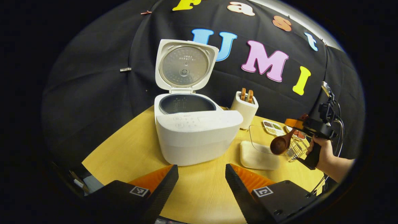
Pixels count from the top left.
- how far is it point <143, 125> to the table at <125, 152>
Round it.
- 18 cm
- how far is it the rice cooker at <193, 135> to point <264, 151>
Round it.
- 37 cm
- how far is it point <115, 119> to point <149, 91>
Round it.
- 41 cm
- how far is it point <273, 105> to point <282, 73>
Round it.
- 31 cm
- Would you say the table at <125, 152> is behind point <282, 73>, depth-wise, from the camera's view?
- nope
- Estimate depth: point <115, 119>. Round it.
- Its depth is about 71 cm.
